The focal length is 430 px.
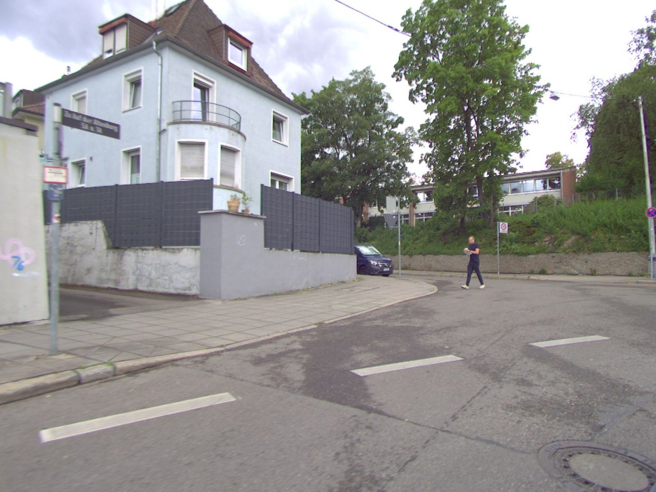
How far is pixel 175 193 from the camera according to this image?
12.5 meters

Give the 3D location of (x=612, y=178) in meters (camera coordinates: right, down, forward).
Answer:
(17.92, -4.12, 26.37)

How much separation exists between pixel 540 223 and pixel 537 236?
3.37ft

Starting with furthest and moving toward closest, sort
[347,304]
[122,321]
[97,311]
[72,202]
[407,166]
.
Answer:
[407,166] → [72,202] → [347,304] → [97,311] → [122,321]

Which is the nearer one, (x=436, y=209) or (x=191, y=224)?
(x=191, y=224)

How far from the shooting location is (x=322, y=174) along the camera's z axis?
133 feet

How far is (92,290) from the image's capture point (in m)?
12.2

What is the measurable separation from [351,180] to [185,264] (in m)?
26.9

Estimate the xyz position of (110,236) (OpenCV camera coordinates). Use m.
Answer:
(-6.48, -0.29, 13.18)

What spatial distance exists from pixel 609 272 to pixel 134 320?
888 inches

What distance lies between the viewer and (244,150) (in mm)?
19127

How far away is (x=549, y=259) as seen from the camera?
24265 millimetres

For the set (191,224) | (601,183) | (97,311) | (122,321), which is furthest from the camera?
(601,183)

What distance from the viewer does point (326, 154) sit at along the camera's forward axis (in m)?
45.5

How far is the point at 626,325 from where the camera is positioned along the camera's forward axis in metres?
7.40

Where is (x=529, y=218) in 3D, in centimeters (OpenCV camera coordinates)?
(1365, -181, 2858)

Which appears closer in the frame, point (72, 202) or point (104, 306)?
point (104, 306)

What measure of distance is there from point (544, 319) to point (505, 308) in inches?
61.9

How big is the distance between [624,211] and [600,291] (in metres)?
12.6

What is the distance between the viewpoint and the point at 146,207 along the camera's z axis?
12824mm

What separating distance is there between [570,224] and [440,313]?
19.3 m

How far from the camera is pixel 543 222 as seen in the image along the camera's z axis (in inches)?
1016

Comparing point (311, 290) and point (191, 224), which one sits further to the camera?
point (311, 290)
